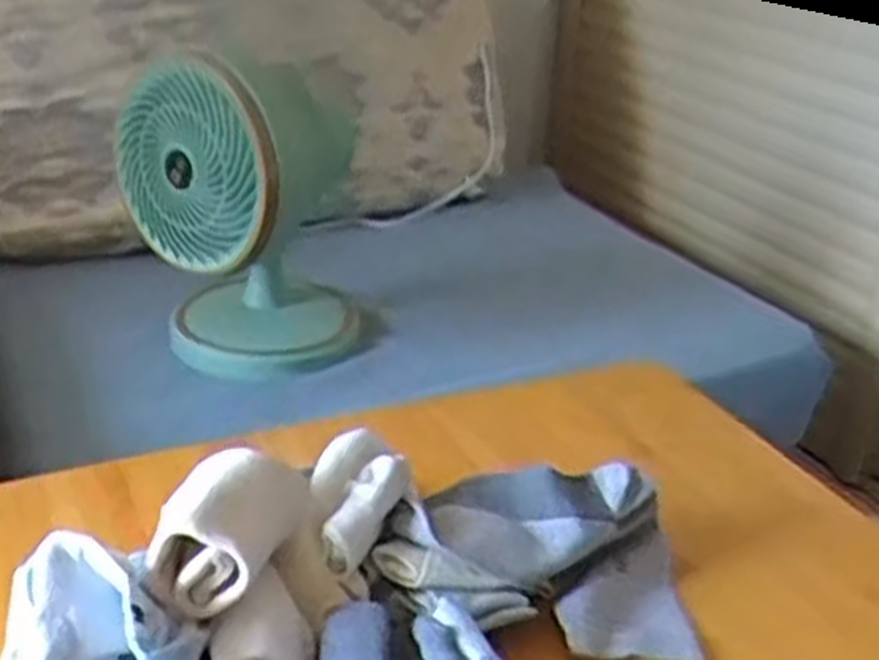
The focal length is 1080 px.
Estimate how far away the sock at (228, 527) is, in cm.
59.4
